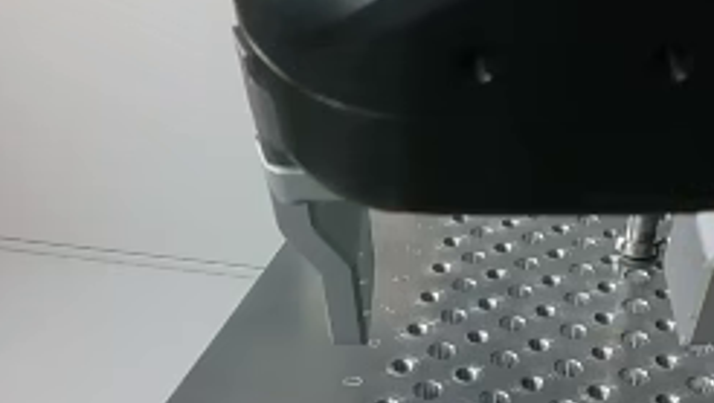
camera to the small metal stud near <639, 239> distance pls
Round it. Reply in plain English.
The distance between the lens and the small metal stud near <639, 239> is 12 in.
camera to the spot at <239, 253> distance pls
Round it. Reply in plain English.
The distance between the lens and the spot at <239, 253> is 62 in.
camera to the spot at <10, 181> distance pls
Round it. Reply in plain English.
The distance between the lens and the spot at <10, 181> is 65 in.
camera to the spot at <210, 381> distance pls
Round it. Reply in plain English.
The distance between the lens and the spot at <210, 381> is 10 in.
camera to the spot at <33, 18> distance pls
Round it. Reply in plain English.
The distance between the lens and the spot at <33, 18> is 58 in.
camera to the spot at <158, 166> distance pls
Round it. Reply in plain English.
The distance between the lens and the spot at <158, 166> is 61 in.
